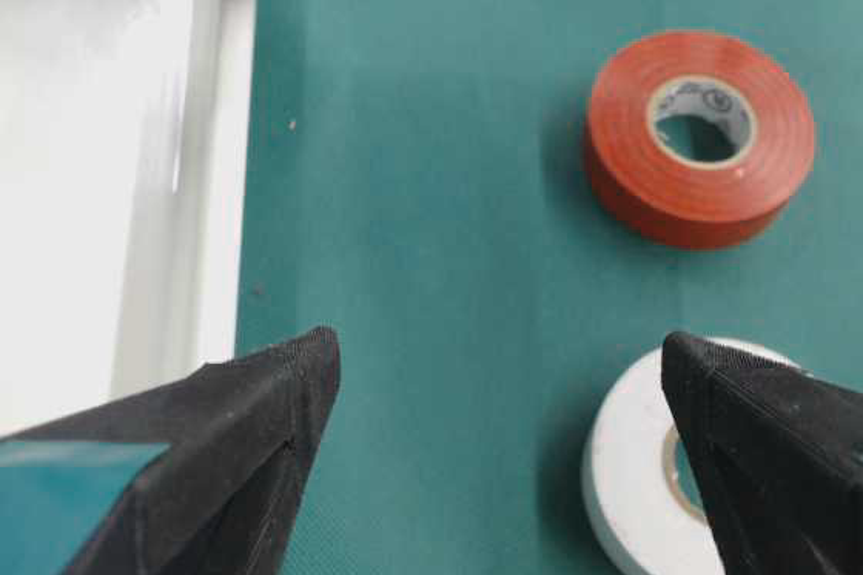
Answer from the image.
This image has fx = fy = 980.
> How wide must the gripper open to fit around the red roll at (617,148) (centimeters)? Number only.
7.4
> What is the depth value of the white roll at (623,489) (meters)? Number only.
0.264
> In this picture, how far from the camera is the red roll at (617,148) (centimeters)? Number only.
31.1
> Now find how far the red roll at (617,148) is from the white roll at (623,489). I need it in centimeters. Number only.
11.0
